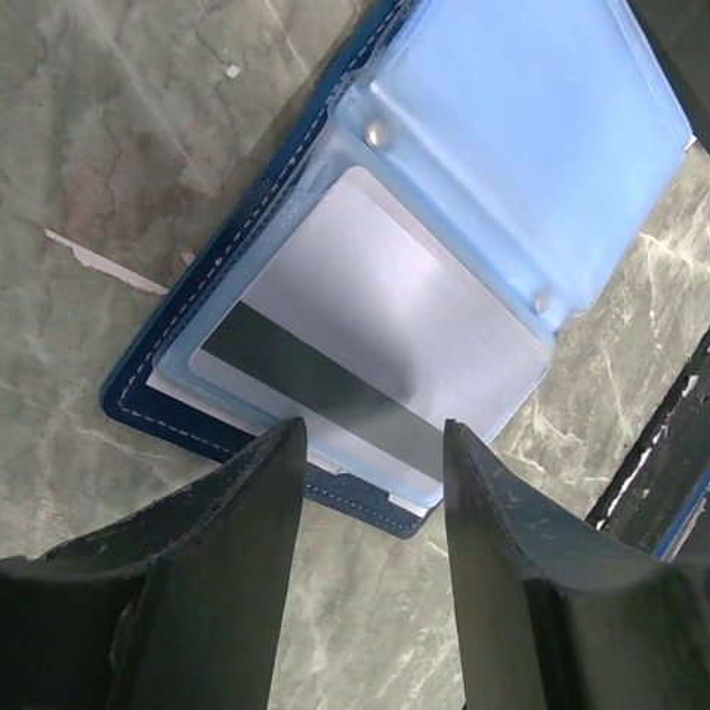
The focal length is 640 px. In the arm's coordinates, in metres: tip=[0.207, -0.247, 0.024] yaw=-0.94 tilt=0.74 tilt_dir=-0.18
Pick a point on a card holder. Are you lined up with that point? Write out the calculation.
Card holder: at (423, 237)
Spot straight below the gripper: (354, 419)
Offset right in the image ≈ 0.016 m
Offset up in the image ≈ 0.043 m
Image right, in the arm's axes = (cos(yaw), sin(yaw)) = (cos(-0.94), sin(-0.94)) = (0.590, -0.808)
Image up, in the arm's axes = (-sin(yaw), cos(yaw)) = (0.808, 0.590)
Move = offset right × image right + offset up × image up = 0.016 × (0.590, -0.808) + 0.043 × (0.808, 0.590) = (0.044, 0.012) m
Goal = tip + move = (0.207, -0.247) + (0.044, 0.012) = (0.251, -0.235) m
Distance to move = √(0.044² + 0.012²) = 0.046 m
Lined up (within 0.02 m)? 0.046 ≥ 0.02, so no
